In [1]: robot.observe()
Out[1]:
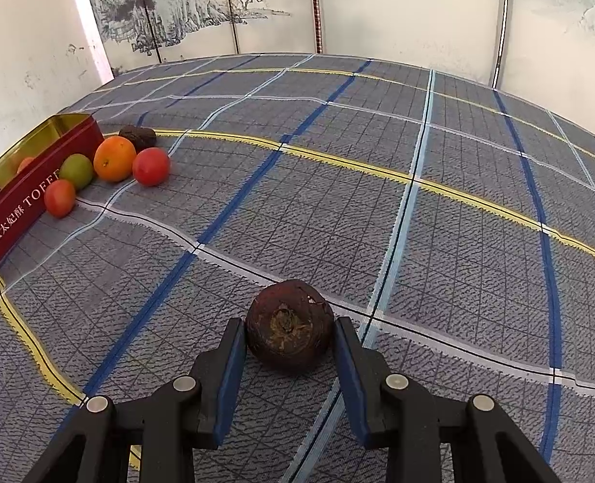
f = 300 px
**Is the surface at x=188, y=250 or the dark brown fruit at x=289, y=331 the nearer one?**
the dark brown fruit at x=289, y=331

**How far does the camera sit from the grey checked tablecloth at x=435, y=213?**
172 mm

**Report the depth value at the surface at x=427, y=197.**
182 mm

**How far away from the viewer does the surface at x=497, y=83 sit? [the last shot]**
555 mm

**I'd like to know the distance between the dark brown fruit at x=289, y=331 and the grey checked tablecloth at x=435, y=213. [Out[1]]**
123 mm

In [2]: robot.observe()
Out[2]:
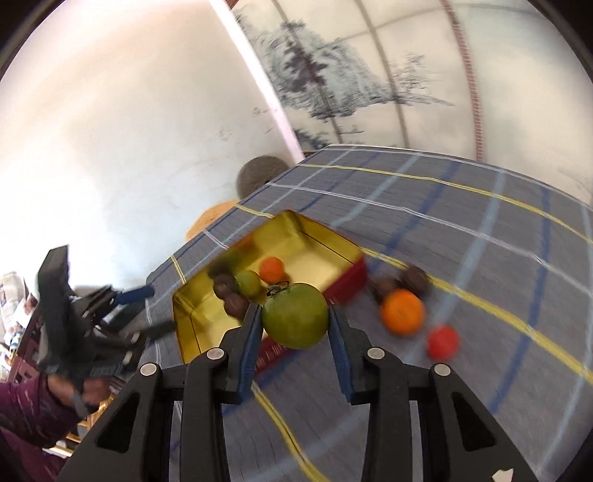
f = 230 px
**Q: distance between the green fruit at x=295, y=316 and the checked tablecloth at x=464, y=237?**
263 mm

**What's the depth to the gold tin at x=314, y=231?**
320 mm

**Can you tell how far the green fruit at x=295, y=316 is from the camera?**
102 mm

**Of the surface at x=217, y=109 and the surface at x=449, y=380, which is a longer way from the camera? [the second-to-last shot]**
the surface at x=217, y=109

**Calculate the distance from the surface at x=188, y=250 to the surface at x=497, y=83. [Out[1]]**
816 mm

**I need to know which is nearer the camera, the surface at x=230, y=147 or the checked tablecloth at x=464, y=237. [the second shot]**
the checked tablecloth at x=464, y=237

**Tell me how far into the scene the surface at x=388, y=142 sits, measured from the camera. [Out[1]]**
230 mm

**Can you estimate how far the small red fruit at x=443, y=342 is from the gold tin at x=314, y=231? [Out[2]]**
222 mm

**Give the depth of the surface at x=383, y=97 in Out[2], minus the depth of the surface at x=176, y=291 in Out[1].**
730 mm

